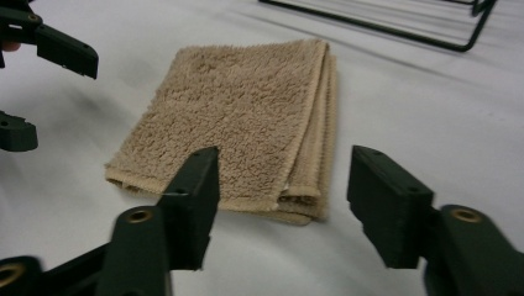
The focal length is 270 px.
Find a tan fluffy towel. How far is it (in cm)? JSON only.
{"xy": [242, 101], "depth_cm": 17.5}
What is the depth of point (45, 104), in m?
0.259
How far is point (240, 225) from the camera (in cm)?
14.4
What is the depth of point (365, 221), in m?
0.088
